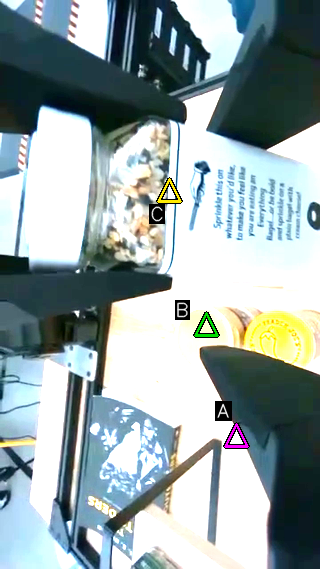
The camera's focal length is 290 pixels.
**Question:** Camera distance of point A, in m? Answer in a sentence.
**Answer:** The z-distance from the camera to point A is 0.337 metres.

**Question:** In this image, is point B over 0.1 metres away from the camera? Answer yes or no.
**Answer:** Yes

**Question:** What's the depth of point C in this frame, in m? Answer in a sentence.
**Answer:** The distance between the lens and point C is 0.072 metres.

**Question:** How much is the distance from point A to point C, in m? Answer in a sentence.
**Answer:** The real-world distance between point A and point C is approximately 0.344 metres.

